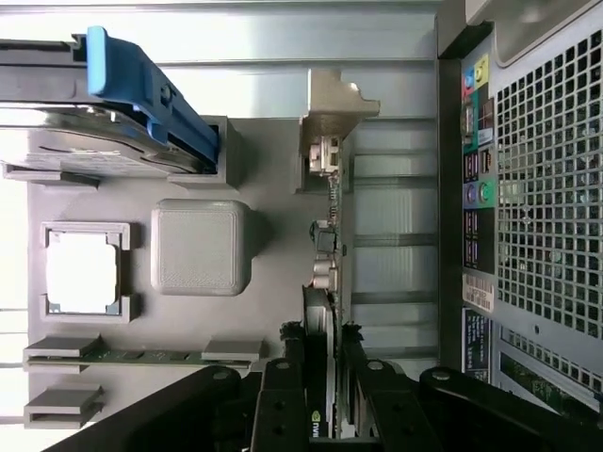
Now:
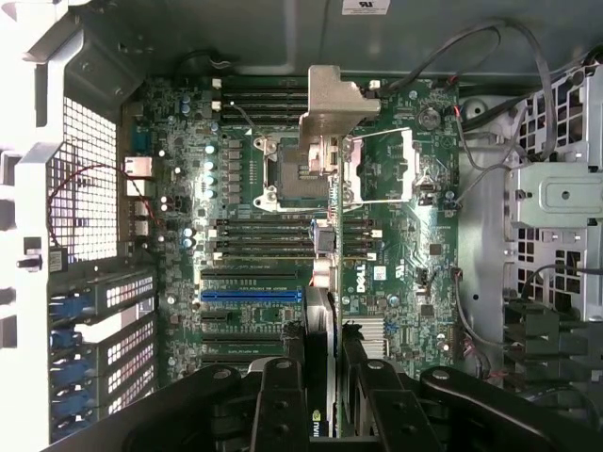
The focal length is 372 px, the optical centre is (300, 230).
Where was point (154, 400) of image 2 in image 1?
on the gripper
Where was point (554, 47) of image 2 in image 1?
out of view
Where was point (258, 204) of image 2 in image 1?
out of view
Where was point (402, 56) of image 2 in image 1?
out of view
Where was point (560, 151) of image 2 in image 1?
out of view
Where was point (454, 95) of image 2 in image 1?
out of view
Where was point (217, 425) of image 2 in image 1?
on the gripper
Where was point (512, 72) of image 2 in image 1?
out of view
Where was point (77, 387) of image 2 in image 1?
out of view
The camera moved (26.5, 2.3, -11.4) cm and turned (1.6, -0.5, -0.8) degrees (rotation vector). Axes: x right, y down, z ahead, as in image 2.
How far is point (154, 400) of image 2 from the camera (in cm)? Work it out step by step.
In image 1: it moves with the camera, so can't triangulate
Estimated depth ≈ 8.8 cm
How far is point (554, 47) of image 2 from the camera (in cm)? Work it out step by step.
In image 1: out of view, so can't triangulate
Estimated depth ≈ 29.5 cm
